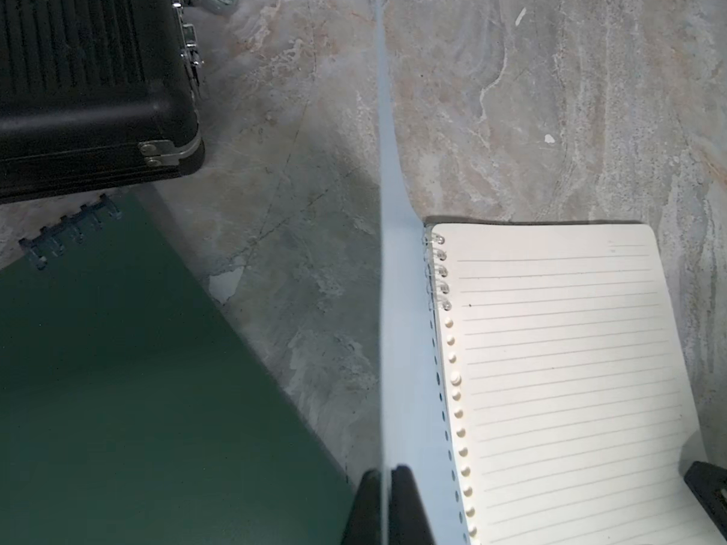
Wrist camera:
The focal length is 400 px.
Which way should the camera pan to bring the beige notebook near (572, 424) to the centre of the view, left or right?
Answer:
Right.
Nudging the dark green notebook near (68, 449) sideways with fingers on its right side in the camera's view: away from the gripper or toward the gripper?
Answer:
Away from the gripper.
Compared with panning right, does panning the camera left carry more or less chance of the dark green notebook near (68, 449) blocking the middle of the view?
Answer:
More.
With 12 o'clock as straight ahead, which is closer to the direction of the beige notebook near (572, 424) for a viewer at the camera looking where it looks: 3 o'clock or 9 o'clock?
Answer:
3 o'clock.
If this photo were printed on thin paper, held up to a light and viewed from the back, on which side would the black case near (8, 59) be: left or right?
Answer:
Right.
